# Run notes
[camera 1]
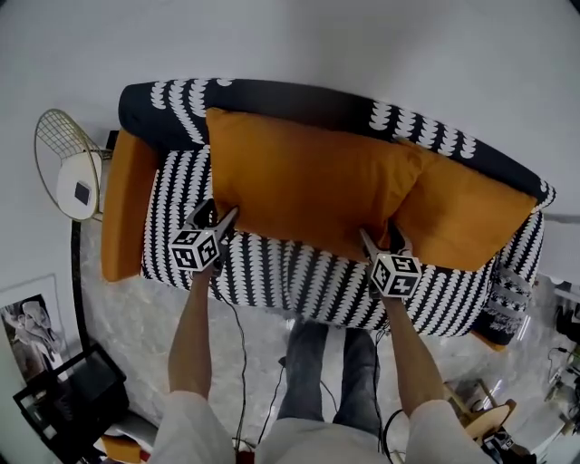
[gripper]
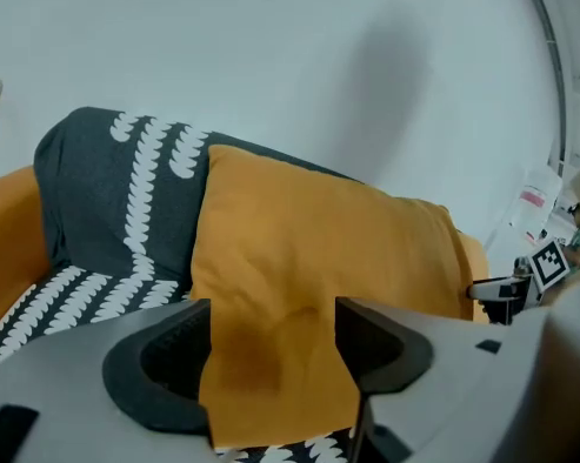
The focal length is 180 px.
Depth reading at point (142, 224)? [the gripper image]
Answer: 25.2 cm
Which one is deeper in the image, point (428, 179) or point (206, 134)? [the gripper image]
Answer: Point (428, 179)
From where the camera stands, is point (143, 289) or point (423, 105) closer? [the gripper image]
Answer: Point (143, 289)
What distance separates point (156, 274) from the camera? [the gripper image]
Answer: 30.2 cm
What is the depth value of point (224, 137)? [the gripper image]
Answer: 27.6 cm
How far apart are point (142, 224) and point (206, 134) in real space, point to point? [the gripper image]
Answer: 19.6 cm
